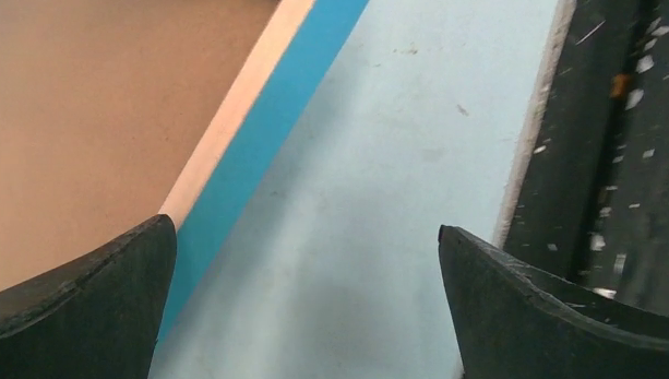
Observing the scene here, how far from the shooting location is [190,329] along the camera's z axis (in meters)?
0.253

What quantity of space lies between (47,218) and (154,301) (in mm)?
132

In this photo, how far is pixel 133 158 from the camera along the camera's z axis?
0.194 m

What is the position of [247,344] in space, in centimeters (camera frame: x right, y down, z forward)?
(-4.4, 7.8, 23.4)

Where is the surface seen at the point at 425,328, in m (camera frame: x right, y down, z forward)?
(0.037, 0.057, 0.197)

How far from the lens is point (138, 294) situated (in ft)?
0.387

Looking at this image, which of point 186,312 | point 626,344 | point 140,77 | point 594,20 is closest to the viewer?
point 626,344

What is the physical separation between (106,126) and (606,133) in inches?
8.28

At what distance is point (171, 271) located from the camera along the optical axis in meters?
0.147

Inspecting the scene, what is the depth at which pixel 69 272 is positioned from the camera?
10.2cm

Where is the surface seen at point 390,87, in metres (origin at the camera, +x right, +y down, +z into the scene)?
(0.026, -0.048, 0.223)

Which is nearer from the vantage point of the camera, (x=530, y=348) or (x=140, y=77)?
(x=530, y=348)

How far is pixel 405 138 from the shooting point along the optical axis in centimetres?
21.5

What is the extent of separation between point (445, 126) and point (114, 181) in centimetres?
14.6

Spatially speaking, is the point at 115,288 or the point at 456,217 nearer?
the point at 115,288

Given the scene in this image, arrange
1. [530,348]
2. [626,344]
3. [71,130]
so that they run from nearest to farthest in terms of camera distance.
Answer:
[626,344], [530,348], [71,130]

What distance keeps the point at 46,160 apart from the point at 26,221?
34 mm

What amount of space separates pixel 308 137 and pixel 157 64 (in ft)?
0.262

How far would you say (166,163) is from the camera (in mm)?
181

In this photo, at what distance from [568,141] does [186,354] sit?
0.213 meters

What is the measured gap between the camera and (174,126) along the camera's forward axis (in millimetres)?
185

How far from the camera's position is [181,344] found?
0.834 ft

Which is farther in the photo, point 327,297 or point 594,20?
point 327,297
